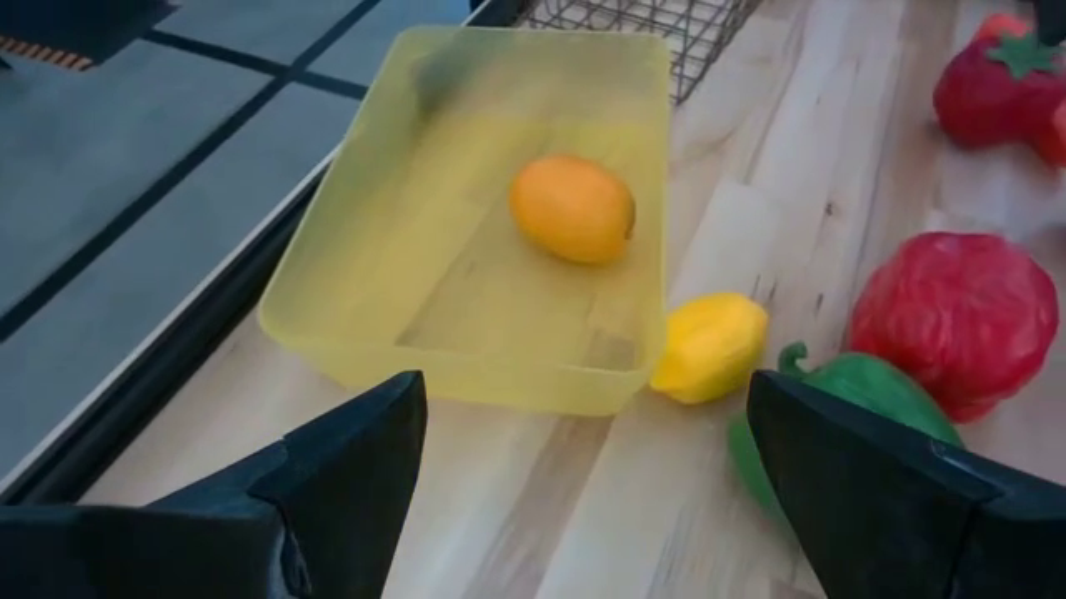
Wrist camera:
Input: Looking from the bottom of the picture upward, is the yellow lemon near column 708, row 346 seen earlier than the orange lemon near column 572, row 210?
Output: Yes
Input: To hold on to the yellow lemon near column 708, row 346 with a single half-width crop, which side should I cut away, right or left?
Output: Left
